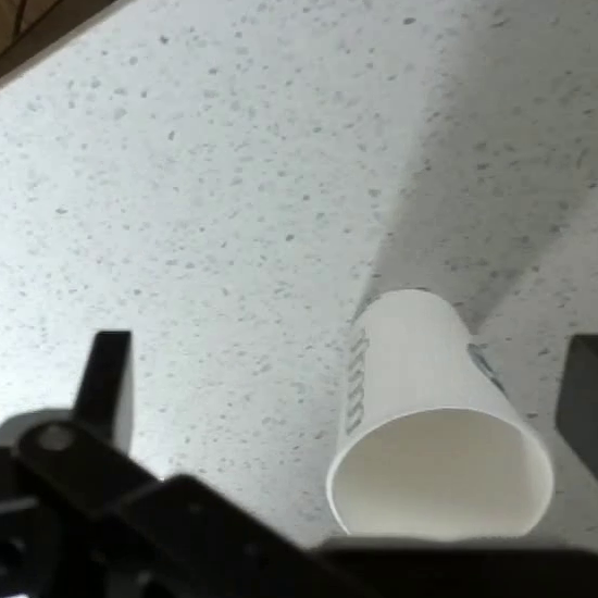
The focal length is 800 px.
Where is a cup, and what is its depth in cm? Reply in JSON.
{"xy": [438, 476], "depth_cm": 31.2}
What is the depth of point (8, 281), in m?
0.370
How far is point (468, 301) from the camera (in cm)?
35.1
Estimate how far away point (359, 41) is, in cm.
29.8
